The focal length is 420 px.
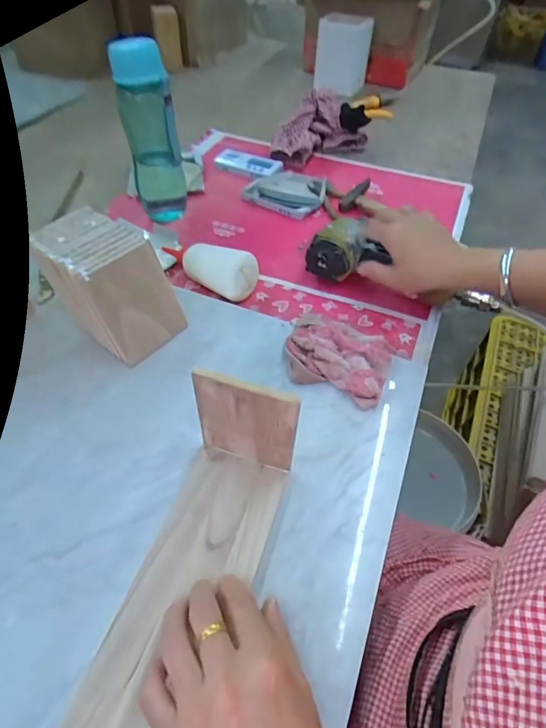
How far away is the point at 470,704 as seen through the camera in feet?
0.559

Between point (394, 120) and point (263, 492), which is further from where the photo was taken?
point (394, 120)

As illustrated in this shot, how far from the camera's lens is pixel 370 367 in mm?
462

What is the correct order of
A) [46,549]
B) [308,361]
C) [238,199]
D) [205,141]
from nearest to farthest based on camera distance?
[46,549] < [308,361] < [238,199] < [205,141]

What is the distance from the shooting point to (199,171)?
79.1 centimetres

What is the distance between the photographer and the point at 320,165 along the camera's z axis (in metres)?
0.887

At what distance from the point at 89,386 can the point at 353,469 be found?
0.958 ft

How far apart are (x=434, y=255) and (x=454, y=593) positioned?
1.060 feet

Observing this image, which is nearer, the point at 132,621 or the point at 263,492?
the point at 132,621

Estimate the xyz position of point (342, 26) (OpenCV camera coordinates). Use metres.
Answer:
(0.167, -0.813, 1.007)

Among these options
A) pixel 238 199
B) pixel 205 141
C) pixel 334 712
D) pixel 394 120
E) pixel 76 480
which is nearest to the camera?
pixel 334 712

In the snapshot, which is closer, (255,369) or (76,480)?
(76,480)

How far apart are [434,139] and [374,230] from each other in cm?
60.3

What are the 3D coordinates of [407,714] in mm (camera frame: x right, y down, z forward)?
(91, 237, 282)

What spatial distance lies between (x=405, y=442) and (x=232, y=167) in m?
0.627

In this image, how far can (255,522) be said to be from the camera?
360 mm

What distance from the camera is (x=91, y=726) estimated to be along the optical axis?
0.274 metres

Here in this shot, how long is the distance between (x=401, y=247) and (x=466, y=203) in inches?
14.82

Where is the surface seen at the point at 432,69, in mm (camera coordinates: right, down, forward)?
(424, -782, 1113)

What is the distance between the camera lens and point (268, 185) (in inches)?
30.31

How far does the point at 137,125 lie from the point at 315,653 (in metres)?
0.675

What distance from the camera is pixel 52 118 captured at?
3.425 feet

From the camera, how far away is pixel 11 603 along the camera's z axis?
1.046ft
